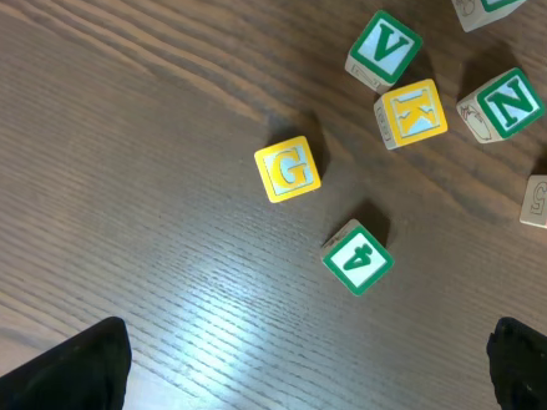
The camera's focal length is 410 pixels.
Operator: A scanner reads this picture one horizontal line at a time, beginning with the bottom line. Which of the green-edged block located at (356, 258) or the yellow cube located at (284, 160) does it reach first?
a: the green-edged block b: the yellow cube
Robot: a
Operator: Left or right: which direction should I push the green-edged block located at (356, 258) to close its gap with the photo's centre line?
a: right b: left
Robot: b
